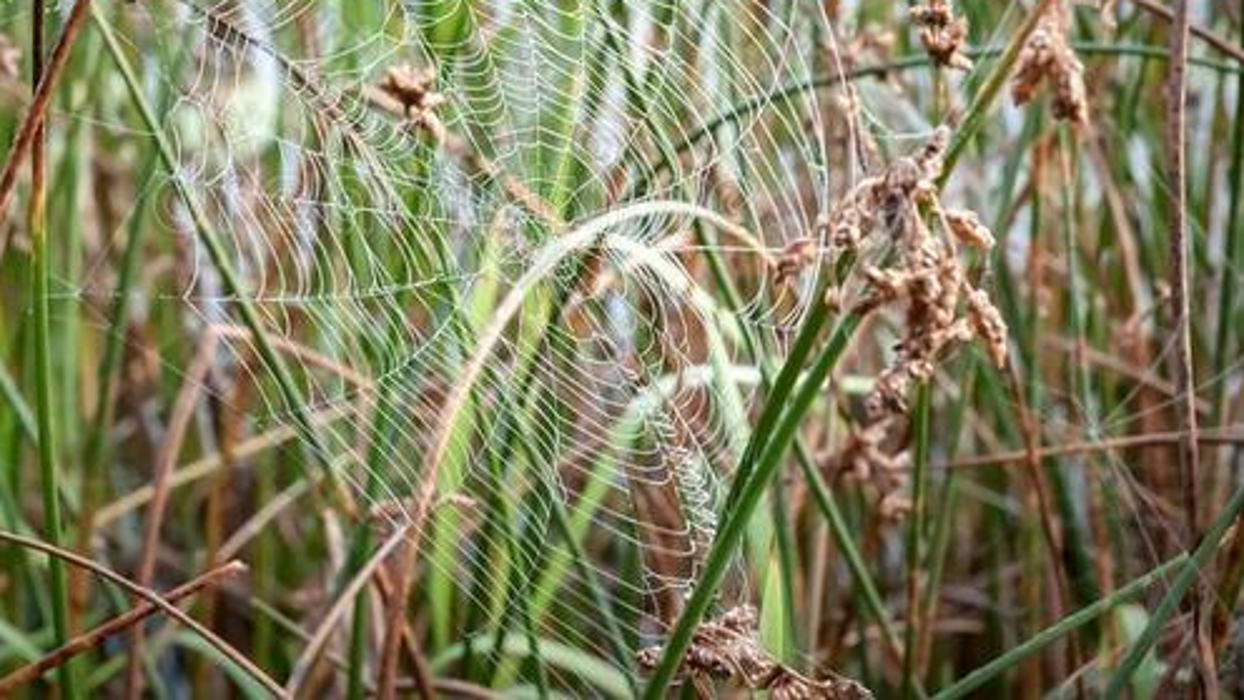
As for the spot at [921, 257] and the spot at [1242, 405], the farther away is the spot at [1242, 405].
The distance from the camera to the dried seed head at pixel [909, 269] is 66.4 centimetres.
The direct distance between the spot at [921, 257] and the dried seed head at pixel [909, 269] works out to 0.6 centimetres.
